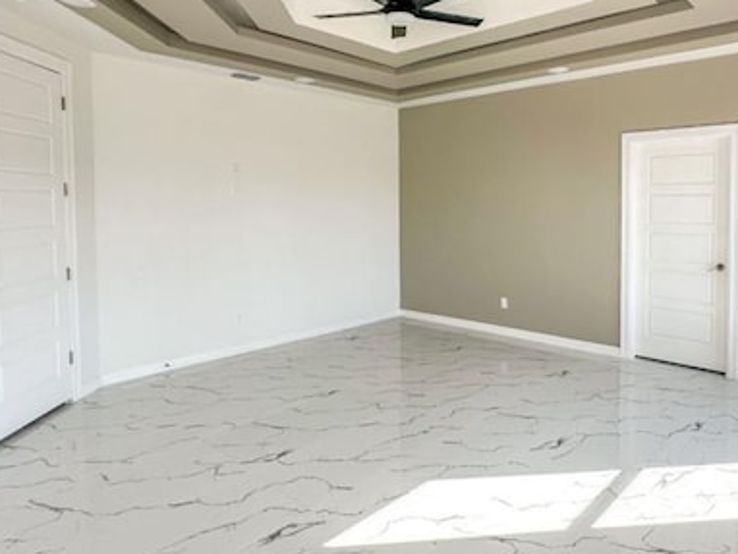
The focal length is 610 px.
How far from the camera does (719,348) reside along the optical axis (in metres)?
4.79

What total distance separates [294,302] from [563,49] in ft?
11.9

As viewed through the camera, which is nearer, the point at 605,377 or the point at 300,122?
the point at 605,377

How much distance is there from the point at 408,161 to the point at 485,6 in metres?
2.79

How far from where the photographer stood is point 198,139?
5.73 meters

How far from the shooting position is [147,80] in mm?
5347

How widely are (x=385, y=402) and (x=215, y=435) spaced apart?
1.21 m

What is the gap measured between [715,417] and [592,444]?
1.04 m

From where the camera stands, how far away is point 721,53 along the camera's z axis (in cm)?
450

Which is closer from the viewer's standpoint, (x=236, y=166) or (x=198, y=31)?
(x=198, y=31)

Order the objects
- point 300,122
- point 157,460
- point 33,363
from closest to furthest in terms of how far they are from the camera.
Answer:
point 157,460 → point 33,363 → point 300,122

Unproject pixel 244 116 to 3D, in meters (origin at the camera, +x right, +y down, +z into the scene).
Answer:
(-1.15, -1.52, 6.07)

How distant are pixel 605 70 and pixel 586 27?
1119mm

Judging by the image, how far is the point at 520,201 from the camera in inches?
245

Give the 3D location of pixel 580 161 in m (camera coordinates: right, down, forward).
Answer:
(2.03, -1.11, 5.64)

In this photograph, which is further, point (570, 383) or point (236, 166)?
point (236, 166)

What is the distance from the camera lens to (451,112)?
6.86 meters

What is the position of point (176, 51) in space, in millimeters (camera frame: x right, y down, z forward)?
(-1444, -1739, 4986)

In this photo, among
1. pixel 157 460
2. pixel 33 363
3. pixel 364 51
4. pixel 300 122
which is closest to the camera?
pixel 157 460

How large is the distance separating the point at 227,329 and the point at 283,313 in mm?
658

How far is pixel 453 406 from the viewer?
442 cm

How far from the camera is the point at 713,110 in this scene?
15.1ft

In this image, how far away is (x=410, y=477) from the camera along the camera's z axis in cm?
328
